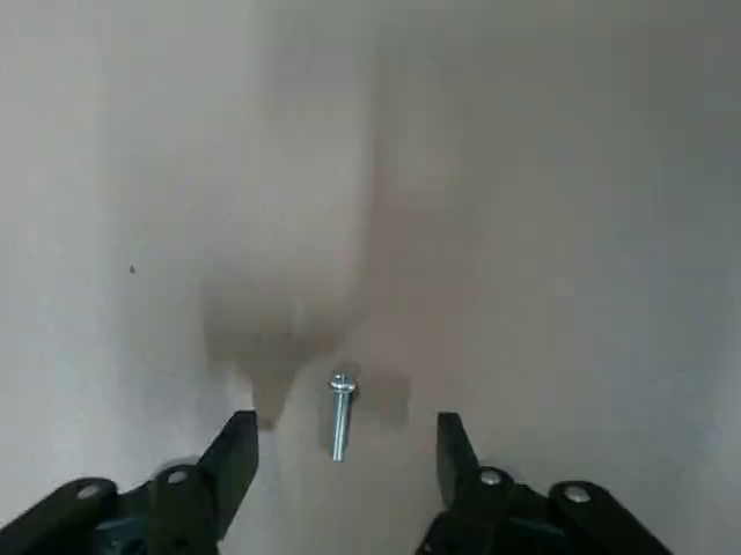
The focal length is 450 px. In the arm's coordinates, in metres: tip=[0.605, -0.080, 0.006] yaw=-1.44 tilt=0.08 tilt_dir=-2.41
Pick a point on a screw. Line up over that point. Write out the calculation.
Screw: pixel (340, 416)
Where the gripper would land: (349, 419)
Error right in the picture ≈ -0.003 m
Error up in the picture ≈ 0.001 m
Picture right, in the arm's axes = (cos(yaw), sin(yaw)) = (cos(-1.44), sin(-1.44)) = (0.130, -0.991)
Picture up, in the arm's axes = (-sin(yaw), cos(yaw)) = (0.991, 0.130)
Move = error right × picture right + error up × picture up = -0.003 × (0.130, -0.991) + 0.001 × (0.991, 0.130) = (0.001, 0.003) m
Goal = tip + move = (0.605, -0.080) + (0.001, 0.003) = (0.606, -0.077) m
Distance to move = √(0.001² + 0.003²) = 0.003 m
Lined up before moving (within 0.02 m)? 0.003 < 0.02, so yes
